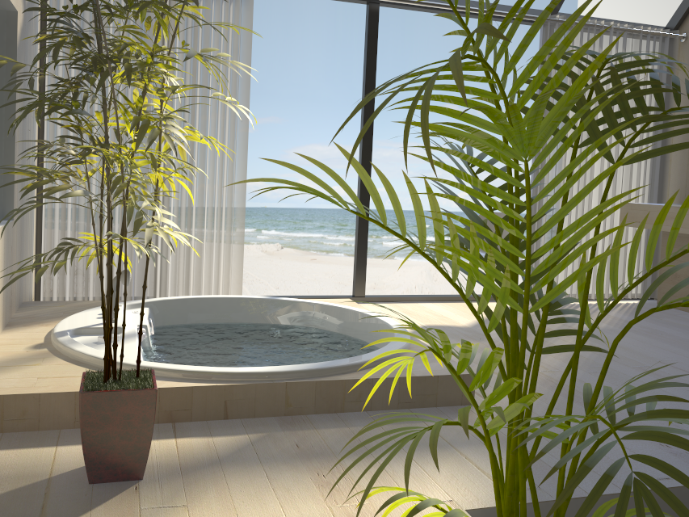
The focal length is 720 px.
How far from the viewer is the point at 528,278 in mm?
1019

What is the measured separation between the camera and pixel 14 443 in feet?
7.43

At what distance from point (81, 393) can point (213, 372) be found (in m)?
0.68

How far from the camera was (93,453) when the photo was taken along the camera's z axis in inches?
77.8

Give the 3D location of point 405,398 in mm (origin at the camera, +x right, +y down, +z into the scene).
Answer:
(231, 531, 2749)

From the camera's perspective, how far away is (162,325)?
3.89m

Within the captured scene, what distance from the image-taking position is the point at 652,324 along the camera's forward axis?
15.4 feet

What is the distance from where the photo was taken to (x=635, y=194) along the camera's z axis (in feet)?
17.8

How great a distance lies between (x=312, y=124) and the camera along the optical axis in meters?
15.0

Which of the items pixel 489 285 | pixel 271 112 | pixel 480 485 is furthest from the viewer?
pixel 271 112

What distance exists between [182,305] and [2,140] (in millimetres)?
1257

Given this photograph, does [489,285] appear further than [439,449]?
No

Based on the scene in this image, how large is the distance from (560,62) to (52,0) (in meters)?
3.40

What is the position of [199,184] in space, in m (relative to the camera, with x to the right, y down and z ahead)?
(-0.91, -0.46, 4.48)

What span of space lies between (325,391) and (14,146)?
1.92 meters

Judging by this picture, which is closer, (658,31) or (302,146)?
(658,31)

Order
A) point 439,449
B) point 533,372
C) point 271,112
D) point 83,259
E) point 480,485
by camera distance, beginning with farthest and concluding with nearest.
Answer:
point 271,112, point 83,259, point 439,449, point 480,485, point 533,372

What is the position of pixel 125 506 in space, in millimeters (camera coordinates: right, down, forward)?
(-563, 635, 1886)

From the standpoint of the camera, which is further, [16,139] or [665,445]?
[16,139]

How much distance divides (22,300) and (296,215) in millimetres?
11521

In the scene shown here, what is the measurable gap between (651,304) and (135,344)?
4.04m

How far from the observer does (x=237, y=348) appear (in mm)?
3477

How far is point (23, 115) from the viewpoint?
1.73 m
